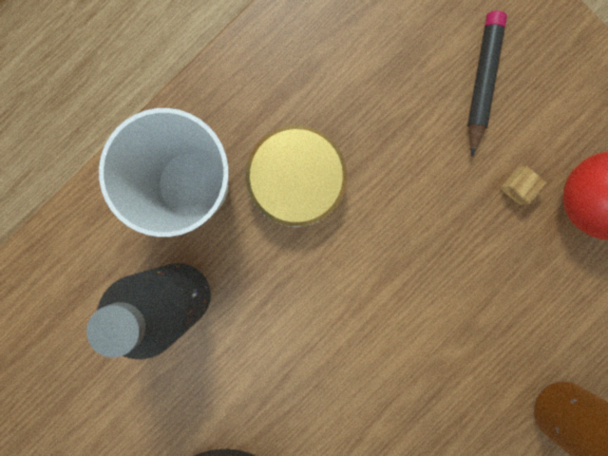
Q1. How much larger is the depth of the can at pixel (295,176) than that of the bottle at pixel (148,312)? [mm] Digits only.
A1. 110

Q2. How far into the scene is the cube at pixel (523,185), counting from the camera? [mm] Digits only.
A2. 451

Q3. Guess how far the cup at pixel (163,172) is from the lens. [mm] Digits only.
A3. 466

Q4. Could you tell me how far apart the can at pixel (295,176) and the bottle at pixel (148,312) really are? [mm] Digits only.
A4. 171

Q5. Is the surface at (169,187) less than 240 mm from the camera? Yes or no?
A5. No.

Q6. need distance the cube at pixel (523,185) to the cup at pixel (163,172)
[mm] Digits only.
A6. 313

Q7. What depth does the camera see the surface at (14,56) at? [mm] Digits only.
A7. 1384

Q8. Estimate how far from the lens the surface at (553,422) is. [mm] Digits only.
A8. 433

